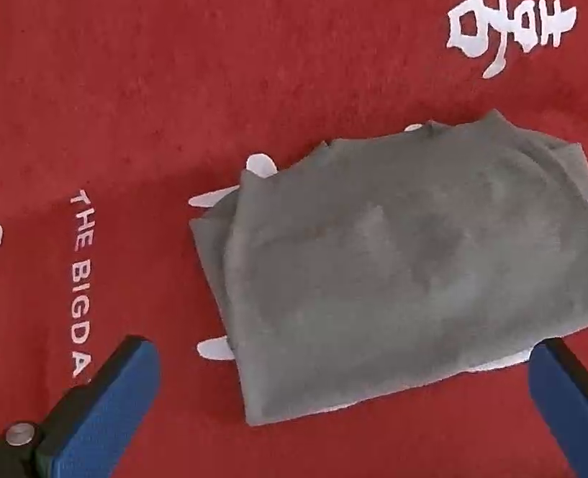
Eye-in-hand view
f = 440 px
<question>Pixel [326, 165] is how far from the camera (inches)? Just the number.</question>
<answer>20.3</answer>
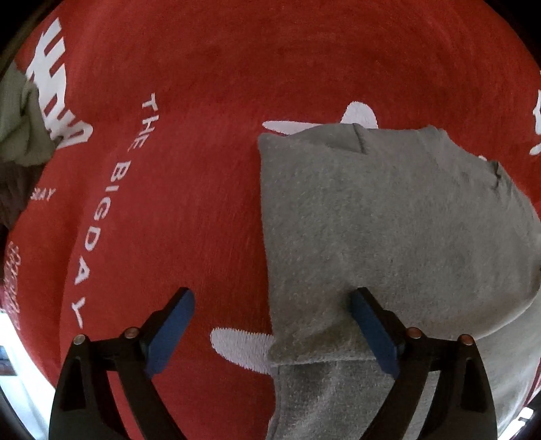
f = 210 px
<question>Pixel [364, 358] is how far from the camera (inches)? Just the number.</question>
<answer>3.6</answer>
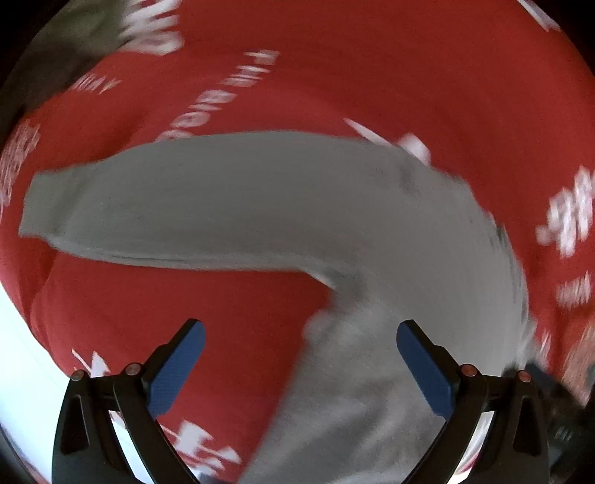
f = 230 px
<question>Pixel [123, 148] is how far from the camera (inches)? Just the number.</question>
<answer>7.4</answer>
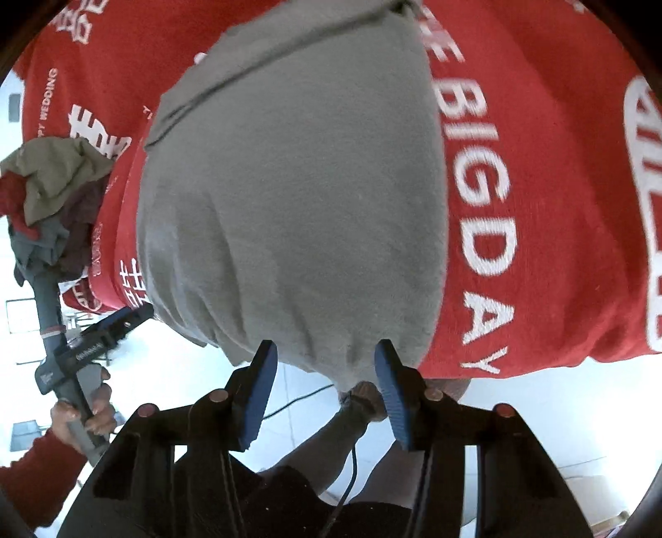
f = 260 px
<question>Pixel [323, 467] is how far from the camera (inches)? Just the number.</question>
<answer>15.3</answer>
